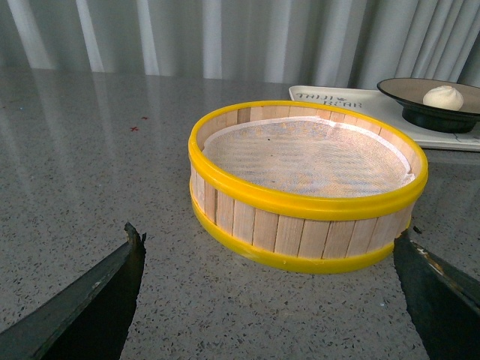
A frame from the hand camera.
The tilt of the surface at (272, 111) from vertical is 1 deg.
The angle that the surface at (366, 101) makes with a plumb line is 87 deg.
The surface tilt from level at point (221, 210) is 89 deg.
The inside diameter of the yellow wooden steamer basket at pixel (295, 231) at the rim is 8.3 inches.
